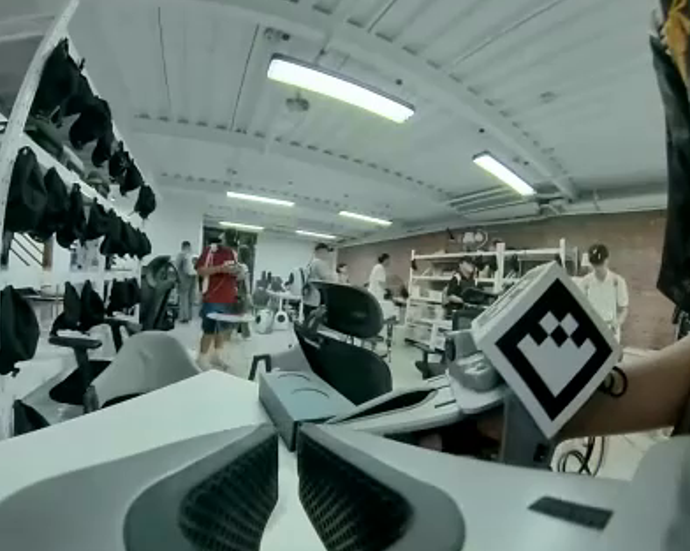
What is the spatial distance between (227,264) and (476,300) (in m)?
2.435

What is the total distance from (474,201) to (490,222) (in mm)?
566

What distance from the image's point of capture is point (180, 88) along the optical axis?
2087mm

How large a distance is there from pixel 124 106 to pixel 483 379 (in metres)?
3.757

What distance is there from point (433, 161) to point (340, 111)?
1622 millimetres

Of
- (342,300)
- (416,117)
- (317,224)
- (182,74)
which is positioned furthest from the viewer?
(317,224)

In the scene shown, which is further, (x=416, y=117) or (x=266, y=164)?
(x=266, y=164)

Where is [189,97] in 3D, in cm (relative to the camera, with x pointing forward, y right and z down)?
(224.7, -155.6, -195.7)

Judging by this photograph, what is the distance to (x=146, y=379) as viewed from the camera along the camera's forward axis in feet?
3.073

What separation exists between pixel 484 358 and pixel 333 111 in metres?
3.134

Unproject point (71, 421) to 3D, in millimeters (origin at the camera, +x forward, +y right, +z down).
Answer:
(310, -533, 295)

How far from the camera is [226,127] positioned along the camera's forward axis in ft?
9.560

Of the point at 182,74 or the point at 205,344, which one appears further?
the point at 205,344

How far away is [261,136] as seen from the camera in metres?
3.170

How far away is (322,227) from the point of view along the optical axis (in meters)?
4.906

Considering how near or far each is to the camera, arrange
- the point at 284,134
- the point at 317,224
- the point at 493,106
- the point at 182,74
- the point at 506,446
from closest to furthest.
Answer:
the point at 506,446 → the point at 182,74 → the point at 493,106 → the point at 284,134 → the point at 317,224

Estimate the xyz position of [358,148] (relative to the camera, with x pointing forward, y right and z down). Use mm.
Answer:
(3520, 222, -1724)

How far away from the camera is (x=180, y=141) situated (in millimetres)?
3031

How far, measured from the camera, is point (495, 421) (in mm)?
142

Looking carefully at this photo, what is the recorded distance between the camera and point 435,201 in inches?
183.80

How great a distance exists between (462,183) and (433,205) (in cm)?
73.0

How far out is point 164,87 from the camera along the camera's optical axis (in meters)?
2.008
